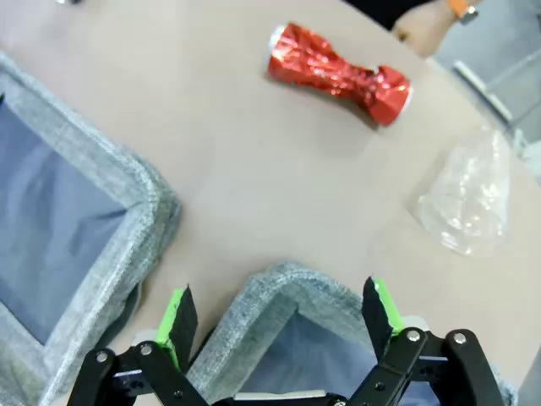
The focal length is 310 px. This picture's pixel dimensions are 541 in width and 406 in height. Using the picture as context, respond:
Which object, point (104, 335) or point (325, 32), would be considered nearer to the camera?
point (104, 335)

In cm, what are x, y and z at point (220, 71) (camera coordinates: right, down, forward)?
(-4.5, -12.8, 26.5)

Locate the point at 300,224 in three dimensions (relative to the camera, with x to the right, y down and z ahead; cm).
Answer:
(2.7, 1.2, 25.5)

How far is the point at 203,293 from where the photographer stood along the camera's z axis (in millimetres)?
237

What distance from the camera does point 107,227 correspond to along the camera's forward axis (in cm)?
22.8

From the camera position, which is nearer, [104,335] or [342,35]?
[104,335]

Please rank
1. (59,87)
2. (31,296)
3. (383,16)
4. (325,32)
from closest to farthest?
1. (31,296)
2. (59,87)
3. (325,32)
4. (383,16)

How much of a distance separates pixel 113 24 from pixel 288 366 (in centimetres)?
37.6

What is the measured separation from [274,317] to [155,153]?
0.166 metres

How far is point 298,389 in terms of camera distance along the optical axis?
22.9 centimetres

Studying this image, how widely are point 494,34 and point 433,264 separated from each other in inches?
58.88

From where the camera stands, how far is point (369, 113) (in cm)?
25.7

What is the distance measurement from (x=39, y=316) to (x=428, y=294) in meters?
0.363

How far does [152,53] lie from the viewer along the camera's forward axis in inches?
10.21

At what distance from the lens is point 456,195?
0.275 m

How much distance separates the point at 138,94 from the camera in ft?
0.827

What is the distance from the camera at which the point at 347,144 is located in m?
0.270

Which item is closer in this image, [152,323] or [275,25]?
[152,323]

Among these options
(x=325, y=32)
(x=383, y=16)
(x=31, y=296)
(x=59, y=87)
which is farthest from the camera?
(x=383, y=16)

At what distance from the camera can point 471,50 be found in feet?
3.941

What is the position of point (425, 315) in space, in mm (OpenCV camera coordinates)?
(151, 101, 258)

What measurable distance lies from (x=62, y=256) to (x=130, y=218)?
0.074 m

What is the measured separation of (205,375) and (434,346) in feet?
0.430
